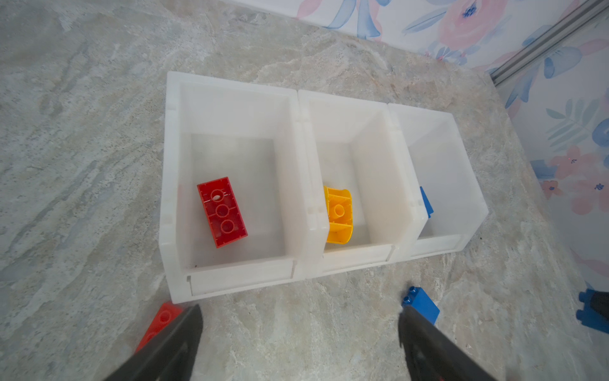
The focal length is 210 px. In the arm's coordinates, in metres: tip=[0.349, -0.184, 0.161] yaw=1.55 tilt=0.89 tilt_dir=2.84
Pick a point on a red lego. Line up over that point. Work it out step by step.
Red lego: pixel (225, 220)
Spot straight below the gripper: (253, 300)
Error right in the image ≈ -0.036 m
Error up in the image ≈ 0.071 m
Image right, in the arm's axes = (cos(yaw), sin(yaw)) = (cos(1.55), sin(1.55)) = (0.021, 1.000)
Image up, in the arm's axes = (-sin(yaw), cos(yaw)) = (-1.000, 0.021)
Move = error right * image right + error up * image up = -0.036 * (0.021, 1.000) + 0.071 * (-1.000, 0.021) = (-0.072, -0.035) m
Target = tip + move = (0.349, -0.184) + (-0.072, -0.035) = (0.277, -0.219) m
Length of the move = sqrt((-0.072)^2 + (-0.035)^2) = 0.080 m
Lined up already (within 0.02 m)? 0.080 >= 0.02, so no
